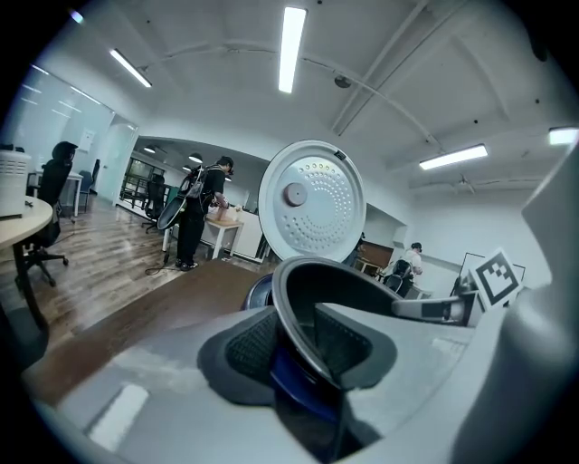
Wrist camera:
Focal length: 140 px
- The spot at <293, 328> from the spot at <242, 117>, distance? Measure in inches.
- 142.9 in
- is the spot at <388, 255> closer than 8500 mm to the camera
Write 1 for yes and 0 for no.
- 1
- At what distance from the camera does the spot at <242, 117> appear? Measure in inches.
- 90.5 in
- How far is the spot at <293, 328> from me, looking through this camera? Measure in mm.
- 88 mm
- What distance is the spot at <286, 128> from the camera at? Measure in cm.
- 245.1 cm
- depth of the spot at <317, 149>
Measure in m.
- 0.237 m
